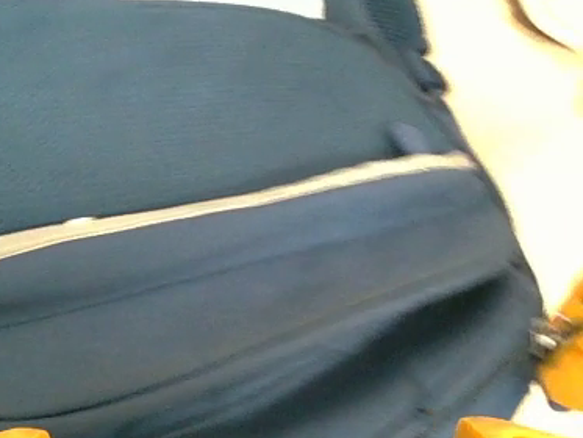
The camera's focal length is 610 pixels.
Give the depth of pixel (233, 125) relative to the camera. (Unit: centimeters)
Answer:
22.7 cm, roughly.
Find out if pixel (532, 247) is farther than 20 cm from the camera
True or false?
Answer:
true
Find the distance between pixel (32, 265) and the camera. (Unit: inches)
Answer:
Its depth is about 6.0 in.
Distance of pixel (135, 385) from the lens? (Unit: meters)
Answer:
Roughly 0.150 m.
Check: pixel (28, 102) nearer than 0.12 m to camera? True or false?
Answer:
false
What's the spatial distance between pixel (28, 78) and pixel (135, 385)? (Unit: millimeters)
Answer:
Around 109 mm, point to point.
